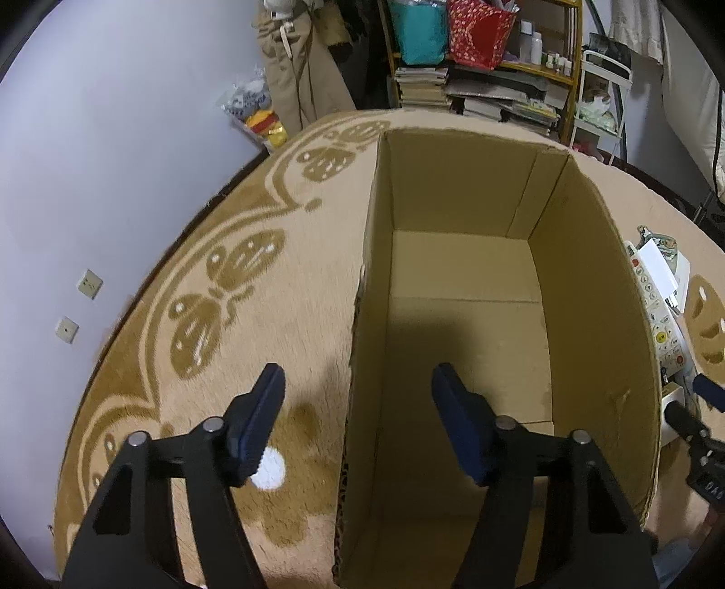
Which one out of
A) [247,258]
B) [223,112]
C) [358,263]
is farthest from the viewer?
[223,112]

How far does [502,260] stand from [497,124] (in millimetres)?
303

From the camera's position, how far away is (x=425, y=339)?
20.3 centimetres

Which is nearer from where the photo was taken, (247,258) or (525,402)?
(525,402)

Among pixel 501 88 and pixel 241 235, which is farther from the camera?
pixel 501 88

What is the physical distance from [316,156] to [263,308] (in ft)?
0.868

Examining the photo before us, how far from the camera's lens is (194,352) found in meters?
0.247

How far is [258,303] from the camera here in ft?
0.850

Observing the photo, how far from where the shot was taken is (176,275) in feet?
1.031

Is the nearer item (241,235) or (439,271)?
(439,271)

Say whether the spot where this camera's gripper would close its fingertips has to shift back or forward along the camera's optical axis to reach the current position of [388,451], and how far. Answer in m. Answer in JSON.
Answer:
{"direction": "forward", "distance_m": 0.037}

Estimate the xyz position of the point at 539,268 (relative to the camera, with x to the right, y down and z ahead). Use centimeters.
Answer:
(16.0, -2.3, 21.0)

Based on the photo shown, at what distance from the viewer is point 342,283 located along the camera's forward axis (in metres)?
0.251

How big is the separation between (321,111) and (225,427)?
1153 millimetres

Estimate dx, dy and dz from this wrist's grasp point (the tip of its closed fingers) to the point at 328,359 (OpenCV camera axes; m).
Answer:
(-0.023, 0.016, 0.085)

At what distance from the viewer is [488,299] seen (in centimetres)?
21.0

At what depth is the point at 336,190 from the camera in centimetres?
32.8

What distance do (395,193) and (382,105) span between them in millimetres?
1038

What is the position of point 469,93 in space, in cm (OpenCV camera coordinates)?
(40.0, -72.9, 75.5)

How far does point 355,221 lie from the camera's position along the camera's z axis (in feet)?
0.949

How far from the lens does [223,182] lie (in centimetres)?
102.3

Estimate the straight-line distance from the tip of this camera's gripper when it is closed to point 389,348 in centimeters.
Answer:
7.5

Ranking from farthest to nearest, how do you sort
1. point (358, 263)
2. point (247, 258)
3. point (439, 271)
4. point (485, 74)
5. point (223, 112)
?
1. point (223, 112)
2. point (485, 74)
3. point (247, 258)
4. point (358, 263)
5. point (439, 271)

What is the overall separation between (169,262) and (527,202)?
437mm

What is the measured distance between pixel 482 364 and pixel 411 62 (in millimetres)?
1010

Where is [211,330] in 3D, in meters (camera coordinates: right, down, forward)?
(-0.150, 0.036, 0.256)

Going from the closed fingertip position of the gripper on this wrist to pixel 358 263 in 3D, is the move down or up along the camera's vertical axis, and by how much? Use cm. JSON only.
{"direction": "up", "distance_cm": 6.4}
